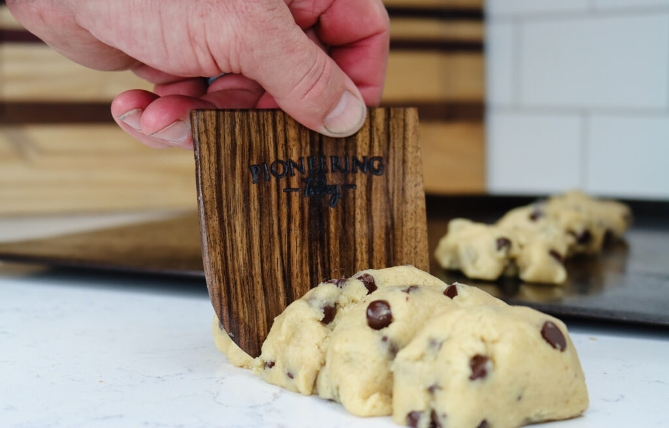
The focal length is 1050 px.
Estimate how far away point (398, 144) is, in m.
0.480
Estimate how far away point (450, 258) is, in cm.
59.1
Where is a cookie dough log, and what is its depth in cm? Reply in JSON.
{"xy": [321, 323], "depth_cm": 42.9}
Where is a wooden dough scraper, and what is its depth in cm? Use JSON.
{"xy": [301, 208], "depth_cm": 46.2}
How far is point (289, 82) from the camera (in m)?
0.441
